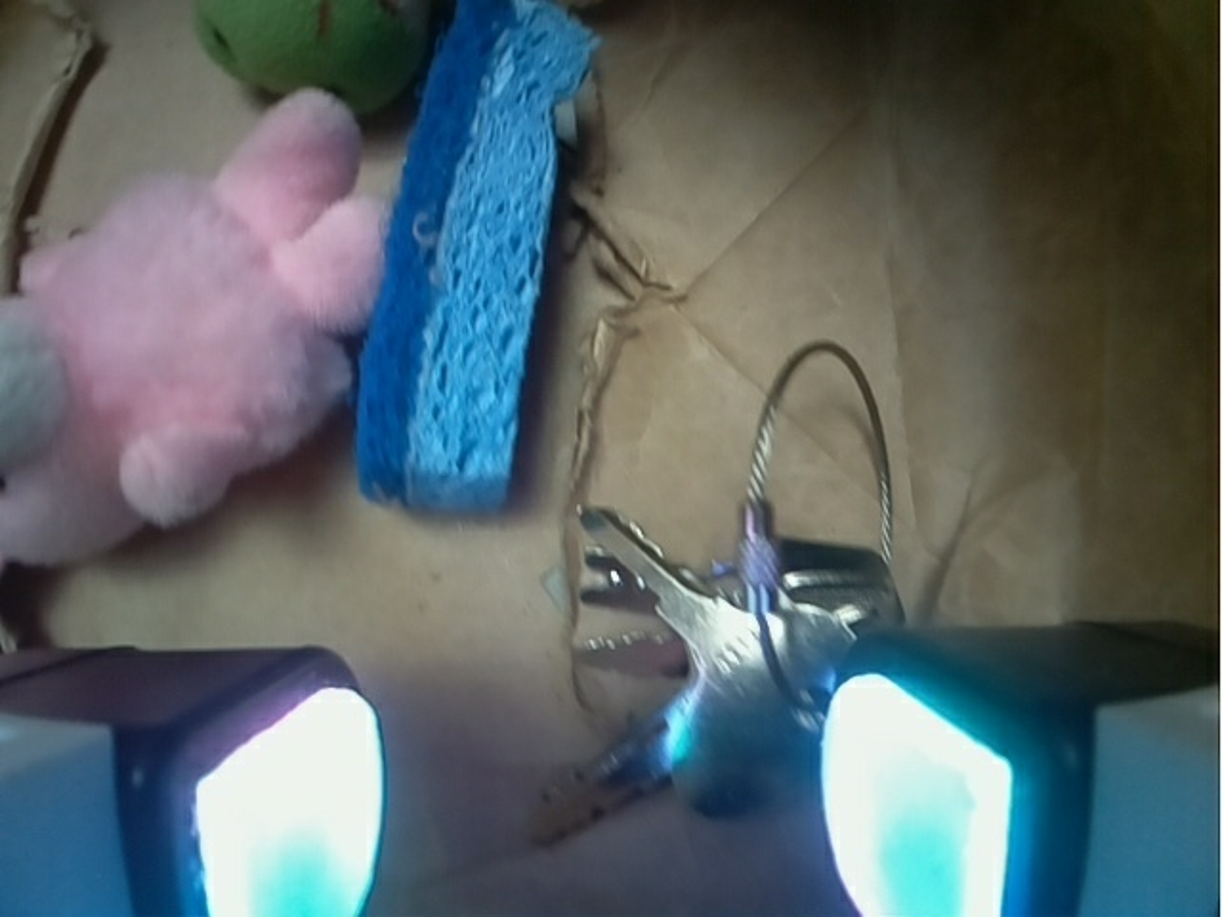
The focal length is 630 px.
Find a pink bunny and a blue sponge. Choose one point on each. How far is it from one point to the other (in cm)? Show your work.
Pink bunny: at (172, 358), depth ≈ 7.8 cm
Blue sponge: at (443, 354), depth ≈ 8.3 cm
Gap across the image ≈ 3.4 cm
Depth gap = 8.3 - 7.8 = 0.5 cm
Distance = √(gap across the image² + depth gap²) = √(3.4² + 0.5²) = 3.4 cm
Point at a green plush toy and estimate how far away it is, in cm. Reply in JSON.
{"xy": [354, 48], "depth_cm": 9.2}
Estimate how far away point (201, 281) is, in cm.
8.0
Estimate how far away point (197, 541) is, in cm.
10.6
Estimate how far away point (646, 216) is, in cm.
11.3
